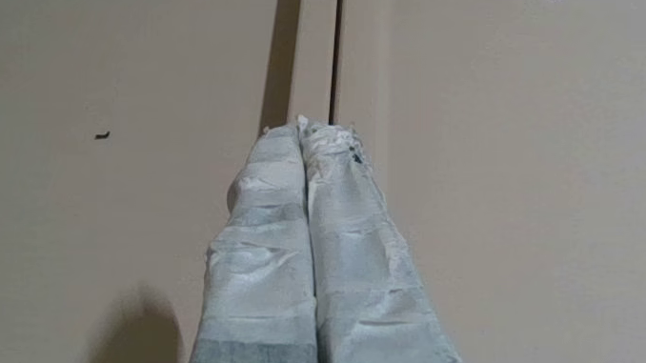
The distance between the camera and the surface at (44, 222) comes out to 233 millimetres.
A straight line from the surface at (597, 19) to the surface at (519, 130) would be 84 millimetres long.
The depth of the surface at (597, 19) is 320 millimetres.
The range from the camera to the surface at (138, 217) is 240 millimetres.
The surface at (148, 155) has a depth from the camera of 254 millimetres.
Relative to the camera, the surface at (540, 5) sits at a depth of 321 millimetres.
